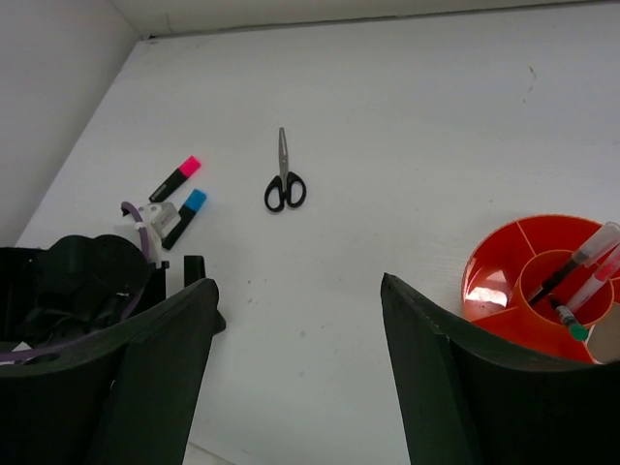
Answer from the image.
- depth excess of the point at (326, 358) over the point at (450, 441): 369 millimetres.
- more distant of the point at (529, 253) / the point at (426, 399): The point at (529, 253).
- the point at (377, 108) z distance from camera: 574 millimetres.
- distance from the point at (525, 118) to the point at (326, 358): 393 millimetres.
- sensor-to-point at (525, 118) distance: 488 millimetres.
- the point at (529, 253) / the point at (377, 108) distance: 330 millimetres.
- 3D distance between the point at (505, 231) and the point at (426, 399): 299 millimetres.
- lens-to-point at (505, 231) distance: 347 millimetres.
